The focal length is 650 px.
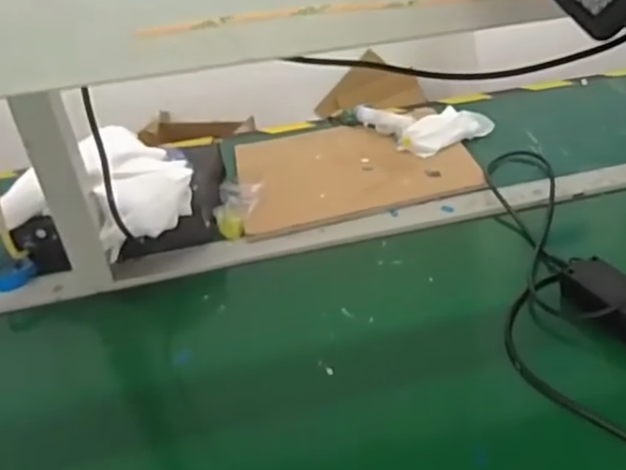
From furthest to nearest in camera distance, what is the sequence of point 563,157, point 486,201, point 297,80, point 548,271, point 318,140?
point 297,80 > point 318,140 > point 563,157 > point 486,201 > point 548,271

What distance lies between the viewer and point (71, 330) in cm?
89.8

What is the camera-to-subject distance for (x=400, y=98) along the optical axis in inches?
77.99

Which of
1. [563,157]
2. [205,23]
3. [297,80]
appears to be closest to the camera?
[205,23]

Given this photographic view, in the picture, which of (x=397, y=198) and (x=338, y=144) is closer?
(x=397, y=198)

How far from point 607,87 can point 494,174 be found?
35.0 centimetres

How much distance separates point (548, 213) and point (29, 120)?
601 millimetres

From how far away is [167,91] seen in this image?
1.985 m

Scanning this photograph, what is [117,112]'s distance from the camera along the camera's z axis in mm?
1937

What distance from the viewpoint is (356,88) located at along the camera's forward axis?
201.1 centimetres

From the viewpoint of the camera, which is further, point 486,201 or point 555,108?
point 555,108

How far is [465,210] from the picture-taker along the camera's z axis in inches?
32.73

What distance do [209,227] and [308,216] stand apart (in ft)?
0.404

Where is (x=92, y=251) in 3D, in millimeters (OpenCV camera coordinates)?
(-246, 12, 811)

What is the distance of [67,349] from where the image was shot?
901 mm

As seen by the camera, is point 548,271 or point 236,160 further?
point 236,160

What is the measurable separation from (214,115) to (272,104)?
176mm

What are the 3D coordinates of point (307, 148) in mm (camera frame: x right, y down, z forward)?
(-7, -134, 997)

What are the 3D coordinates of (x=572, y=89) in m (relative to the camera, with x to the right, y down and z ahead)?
(0.456, -0.255, 1.079)

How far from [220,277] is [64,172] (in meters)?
0.247

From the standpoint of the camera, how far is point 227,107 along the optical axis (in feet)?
6.637

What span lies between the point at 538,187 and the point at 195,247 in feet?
1.462

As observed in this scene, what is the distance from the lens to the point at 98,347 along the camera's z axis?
91.3cm
